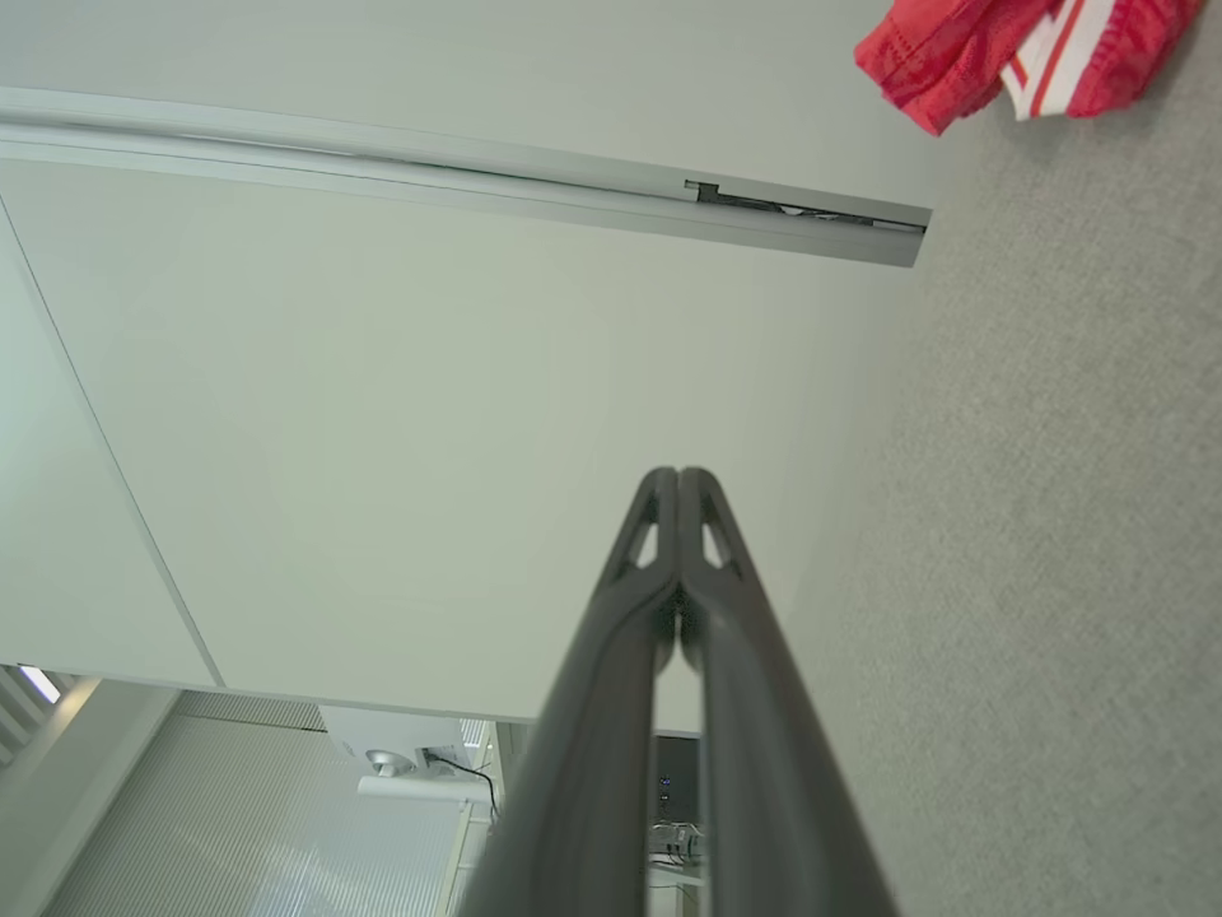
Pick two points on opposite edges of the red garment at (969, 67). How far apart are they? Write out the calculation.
Actual size ≈ 9.7 cm
Endpoints: (861, 67), (1158, 67)
Apparent size = 1158 − 861 = 297 px
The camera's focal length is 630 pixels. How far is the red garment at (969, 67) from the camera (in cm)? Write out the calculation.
Distance = focal length × actual size ÷ apparent size = 630 × 9.7 ÷ 297 = 20.6 cm
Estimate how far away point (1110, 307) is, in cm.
20.2
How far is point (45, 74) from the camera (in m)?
0.589
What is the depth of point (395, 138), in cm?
62.6
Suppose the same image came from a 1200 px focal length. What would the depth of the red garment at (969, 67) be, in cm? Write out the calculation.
Distance = focal length × actual size ÷ apparent size = 1200 × 9.7 ÷ 297 = 39.2 cm
